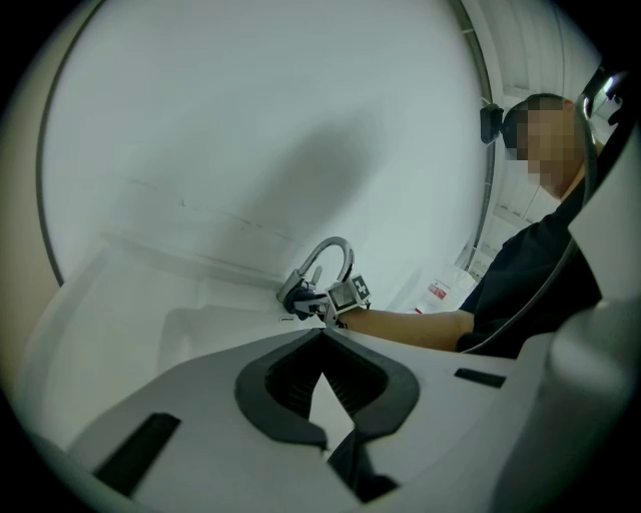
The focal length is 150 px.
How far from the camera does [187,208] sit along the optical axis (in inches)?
10.39

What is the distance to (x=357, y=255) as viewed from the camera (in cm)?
62.8

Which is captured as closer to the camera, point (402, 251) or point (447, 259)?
point (402, 251)

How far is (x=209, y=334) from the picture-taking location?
0.247 m

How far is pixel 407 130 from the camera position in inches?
16.91

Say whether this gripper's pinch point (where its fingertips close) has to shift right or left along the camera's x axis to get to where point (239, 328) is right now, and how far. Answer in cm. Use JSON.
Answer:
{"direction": "left", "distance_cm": 19.4}

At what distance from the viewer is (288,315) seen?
17.03 inches

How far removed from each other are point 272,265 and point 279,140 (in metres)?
0.335

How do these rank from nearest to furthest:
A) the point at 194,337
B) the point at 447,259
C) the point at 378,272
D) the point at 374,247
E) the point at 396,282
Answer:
the point at 194,337 < the point at 374,247 < the point at 378,272 < the point at 396,282 < the point at 447,259

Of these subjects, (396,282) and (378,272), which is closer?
(378,272)

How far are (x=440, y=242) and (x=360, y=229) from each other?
110.4 cm

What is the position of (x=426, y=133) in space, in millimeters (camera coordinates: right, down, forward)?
(455, -524, 477)

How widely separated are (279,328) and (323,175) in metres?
0.428

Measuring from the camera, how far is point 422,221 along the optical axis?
2.607 feet

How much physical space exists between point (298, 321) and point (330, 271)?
0.228 m

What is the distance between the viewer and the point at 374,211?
549 mm

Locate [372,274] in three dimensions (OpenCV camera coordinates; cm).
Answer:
(26.6, 10.3, 77.1)

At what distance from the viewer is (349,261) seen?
12.68 inches

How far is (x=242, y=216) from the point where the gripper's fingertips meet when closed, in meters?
0.336

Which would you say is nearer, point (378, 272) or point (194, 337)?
point (194, 337)

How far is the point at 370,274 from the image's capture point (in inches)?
29.85

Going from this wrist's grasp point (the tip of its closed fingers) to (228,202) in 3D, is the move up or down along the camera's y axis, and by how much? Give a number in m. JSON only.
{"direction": "up", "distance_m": 0.171}

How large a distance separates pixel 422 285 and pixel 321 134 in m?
1.715

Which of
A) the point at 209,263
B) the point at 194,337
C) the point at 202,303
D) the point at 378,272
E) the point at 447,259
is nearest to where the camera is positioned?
the point at 194,337

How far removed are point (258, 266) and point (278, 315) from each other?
15.4 centimetres

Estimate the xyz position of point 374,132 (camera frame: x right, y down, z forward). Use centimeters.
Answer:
(16.3, -37.7, 38.3)

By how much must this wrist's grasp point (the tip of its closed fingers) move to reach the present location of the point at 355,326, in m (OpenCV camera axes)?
(0.071, 0.115, 0.223)
